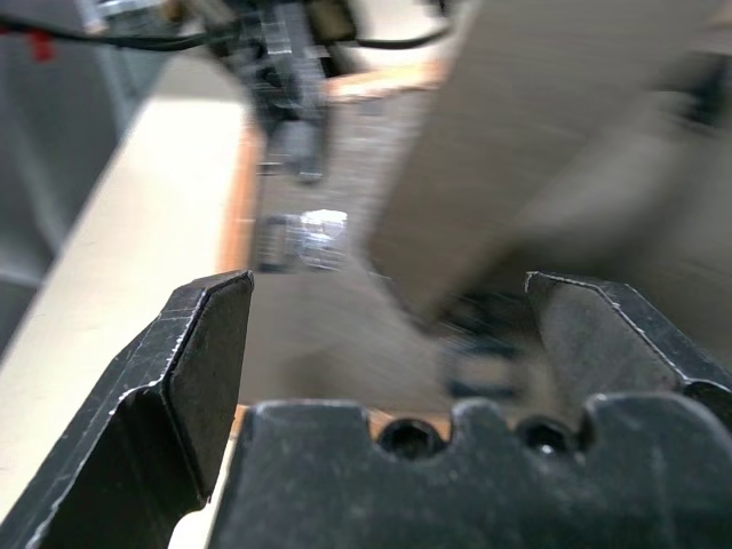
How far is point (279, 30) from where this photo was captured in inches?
6.74

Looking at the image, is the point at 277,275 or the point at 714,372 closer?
the point at 714,372

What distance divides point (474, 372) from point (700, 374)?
65mm

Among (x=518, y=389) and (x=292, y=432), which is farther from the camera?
(x=518, y=389)

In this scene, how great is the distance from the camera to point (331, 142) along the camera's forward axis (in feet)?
0.552

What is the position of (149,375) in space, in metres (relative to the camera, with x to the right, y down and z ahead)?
(-0.028, 0.013, 0.059)

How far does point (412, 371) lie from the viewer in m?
0.126

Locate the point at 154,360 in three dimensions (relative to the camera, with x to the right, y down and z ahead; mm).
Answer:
(-28, 12, 62)

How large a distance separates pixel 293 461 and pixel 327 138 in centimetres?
14.1

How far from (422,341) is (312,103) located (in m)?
0.097

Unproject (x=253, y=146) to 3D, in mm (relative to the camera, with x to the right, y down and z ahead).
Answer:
(-41, -49, 174)

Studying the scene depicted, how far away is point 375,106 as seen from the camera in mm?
168

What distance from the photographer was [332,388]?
12.8cm

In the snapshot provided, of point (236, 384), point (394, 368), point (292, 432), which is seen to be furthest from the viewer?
point (394, 368)

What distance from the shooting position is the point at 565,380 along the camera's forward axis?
89 mm

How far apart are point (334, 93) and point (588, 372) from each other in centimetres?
13.8

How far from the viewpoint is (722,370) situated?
61mm

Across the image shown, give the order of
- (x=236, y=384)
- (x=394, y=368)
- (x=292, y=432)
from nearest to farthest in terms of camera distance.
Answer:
1. (x=292, y=432)
2. (x=236, y=384)
3. (x=394, y=368)

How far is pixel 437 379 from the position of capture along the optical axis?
12.3cm

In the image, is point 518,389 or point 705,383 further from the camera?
point 518,389

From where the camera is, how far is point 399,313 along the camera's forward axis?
134 millimetres

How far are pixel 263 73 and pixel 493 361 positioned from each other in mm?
133

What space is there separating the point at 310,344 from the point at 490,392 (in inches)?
2.08
